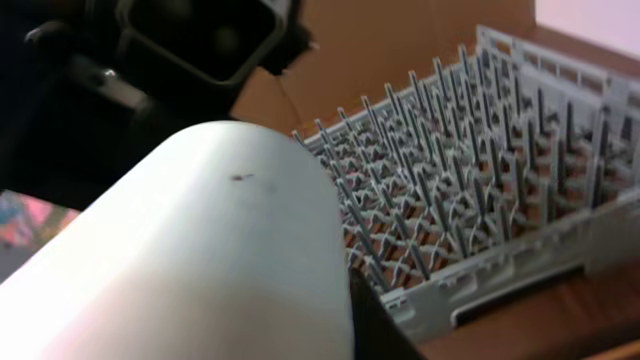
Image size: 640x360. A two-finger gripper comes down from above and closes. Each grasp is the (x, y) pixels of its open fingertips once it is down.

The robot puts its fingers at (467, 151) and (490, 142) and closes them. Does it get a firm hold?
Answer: No

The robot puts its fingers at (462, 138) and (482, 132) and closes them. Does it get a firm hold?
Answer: Yes

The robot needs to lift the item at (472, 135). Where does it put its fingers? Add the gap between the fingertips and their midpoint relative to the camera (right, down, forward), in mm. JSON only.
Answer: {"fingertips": [[461, 139], [484, 132]], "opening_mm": 34, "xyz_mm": [245, -68, 510]}

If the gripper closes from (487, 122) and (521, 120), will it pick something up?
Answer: Yes

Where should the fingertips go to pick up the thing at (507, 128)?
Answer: [[492, 122], [516, 120]]

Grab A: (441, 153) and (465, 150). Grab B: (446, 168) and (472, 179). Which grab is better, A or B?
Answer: B

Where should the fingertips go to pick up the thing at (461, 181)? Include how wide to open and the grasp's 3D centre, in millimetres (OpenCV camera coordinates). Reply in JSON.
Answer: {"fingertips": [[446, 176], [470, 172]], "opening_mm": 34, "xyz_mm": [205, -6, 470]}

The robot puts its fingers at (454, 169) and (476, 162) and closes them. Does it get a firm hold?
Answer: No

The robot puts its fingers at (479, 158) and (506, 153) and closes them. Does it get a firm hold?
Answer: Yes

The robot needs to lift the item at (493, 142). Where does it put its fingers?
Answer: [[480, 161], [507, 155]]

